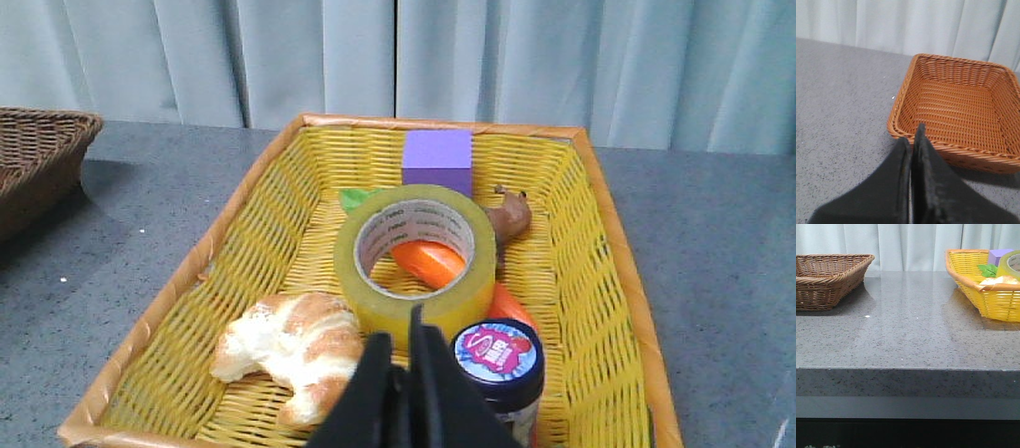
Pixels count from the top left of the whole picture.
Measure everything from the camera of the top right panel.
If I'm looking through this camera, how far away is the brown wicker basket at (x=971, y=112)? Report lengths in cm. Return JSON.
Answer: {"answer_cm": 47.9}
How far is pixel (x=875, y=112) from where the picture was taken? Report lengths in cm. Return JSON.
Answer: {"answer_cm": 46.3}
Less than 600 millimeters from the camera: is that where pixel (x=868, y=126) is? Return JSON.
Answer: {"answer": true}
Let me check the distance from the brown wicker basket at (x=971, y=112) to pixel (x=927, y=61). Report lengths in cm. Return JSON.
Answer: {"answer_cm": 18.3}
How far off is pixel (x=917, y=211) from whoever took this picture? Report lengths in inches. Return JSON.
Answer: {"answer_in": 3.1}
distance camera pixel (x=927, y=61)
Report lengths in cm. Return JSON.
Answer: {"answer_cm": 57.5}
